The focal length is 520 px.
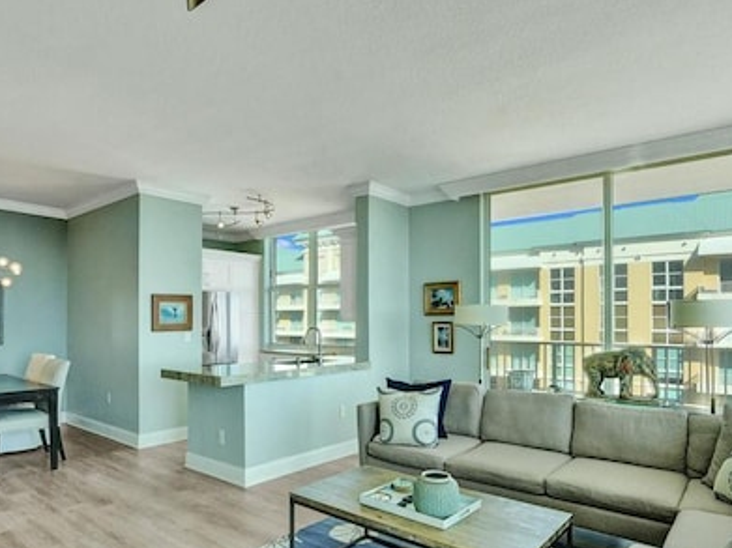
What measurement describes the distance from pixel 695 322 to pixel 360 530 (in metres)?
2.47

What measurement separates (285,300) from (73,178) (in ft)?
12.9

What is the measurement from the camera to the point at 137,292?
206 inches

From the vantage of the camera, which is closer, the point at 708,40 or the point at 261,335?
the point at 708,40

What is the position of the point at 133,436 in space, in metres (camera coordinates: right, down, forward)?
(-2.43, 1.71, 5.13)

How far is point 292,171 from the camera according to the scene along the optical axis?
4.97 metres

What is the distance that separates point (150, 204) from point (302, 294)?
3240mm

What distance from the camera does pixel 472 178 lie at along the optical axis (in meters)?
5.36

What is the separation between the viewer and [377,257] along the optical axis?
5531 millimetres

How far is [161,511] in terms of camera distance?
133 inches

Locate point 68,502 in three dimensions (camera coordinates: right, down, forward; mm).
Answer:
(-2179, 1671, 3518)

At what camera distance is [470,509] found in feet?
7.60

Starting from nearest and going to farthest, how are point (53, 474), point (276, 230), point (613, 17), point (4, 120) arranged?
point (613, 17) < point (4, 120) < point (53, 474) < point (276, 230)

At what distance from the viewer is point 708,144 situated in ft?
13.8

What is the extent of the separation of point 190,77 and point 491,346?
3.91 meters

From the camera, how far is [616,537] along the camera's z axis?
284 centimetres

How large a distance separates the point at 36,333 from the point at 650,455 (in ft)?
21.2

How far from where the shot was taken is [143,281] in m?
5.25

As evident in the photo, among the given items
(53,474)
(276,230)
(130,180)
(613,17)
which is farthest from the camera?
(276,230)

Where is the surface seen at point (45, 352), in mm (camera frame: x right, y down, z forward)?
(-3990, 985, 6127)

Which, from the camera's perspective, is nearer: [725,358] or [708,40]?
[708,40]

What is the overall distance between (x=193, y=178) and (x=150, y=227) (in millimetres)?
746

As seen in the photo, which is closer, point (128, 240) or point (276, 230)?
point (128, 240)
